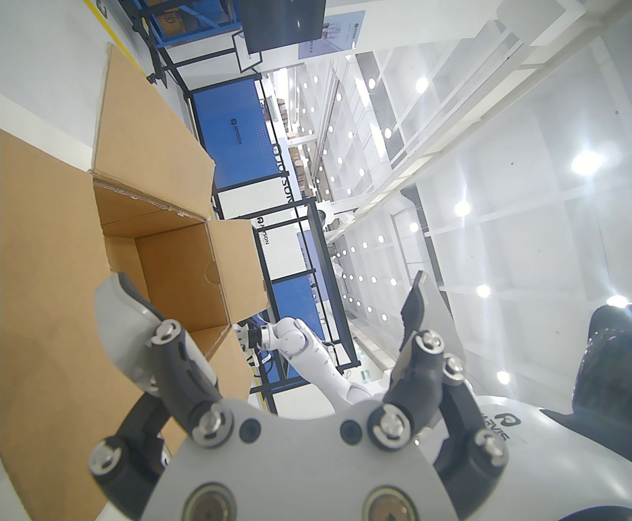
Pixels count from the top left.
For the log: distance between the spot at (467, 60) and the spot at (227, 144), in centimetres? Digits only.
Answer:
393.4
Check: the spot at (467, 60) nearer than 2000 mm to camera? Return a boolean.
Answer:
false
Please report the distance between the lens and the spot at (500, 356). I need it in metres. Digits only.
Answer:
4.098
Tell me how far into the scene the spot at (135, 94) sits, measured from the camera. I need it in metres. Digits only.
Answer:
0.226
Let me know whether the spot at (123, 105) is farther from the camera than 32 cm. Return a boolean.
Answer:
false
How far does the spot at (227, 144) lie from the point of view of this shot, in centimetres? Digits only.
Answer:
318.2
